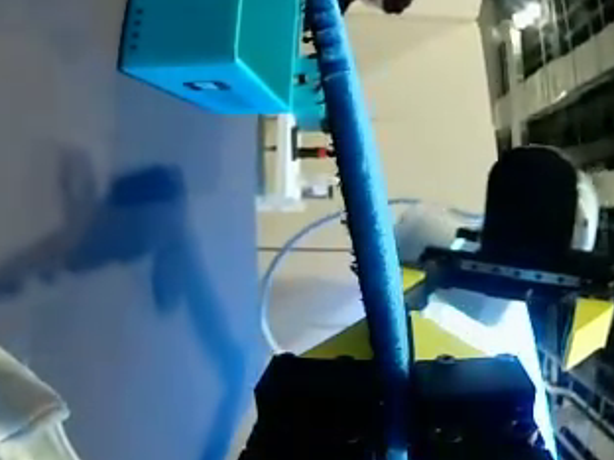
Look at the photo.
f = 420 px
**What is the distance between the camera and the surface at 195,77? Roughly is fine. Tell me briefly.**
From the lens, the surface at 195,77 is about 44 cm away.

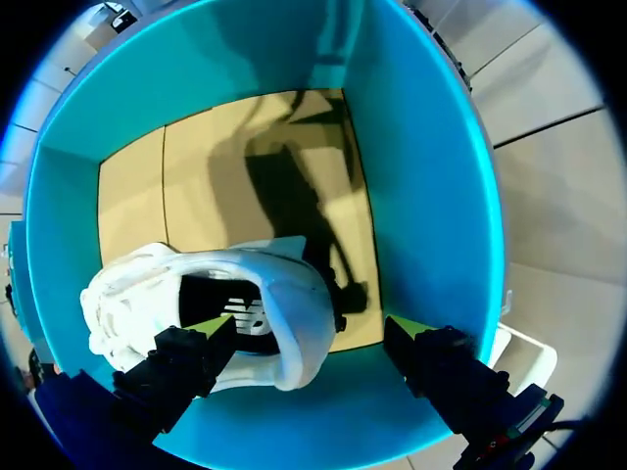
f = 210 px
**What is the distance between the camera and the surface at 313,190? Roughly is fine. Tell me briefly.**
From the lens, the surface at 313,190 is about 19 cm away.

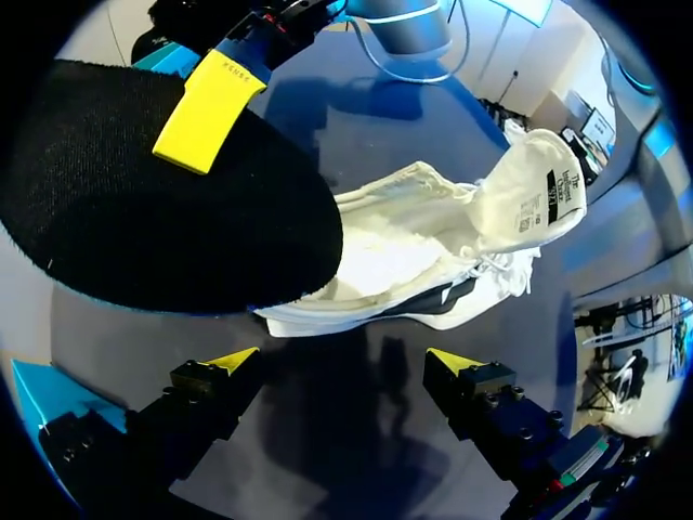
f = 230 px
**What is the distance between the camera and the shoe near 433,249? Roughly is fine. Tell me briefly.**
From the lens, the shoe near 433,249 is about 21 cm away.

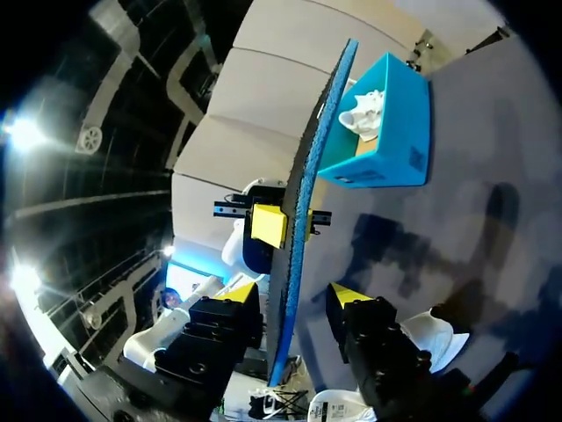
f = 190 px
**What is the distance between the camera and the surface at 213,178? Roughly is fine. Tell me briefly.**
From the lens, the surface at 213,178 is about 147 cm away.

